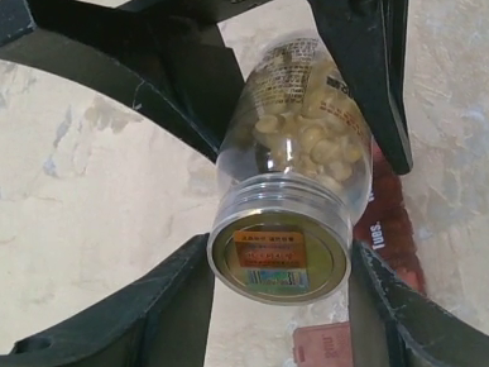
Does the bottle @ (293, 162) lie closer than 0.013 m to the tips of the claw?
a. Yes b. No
b
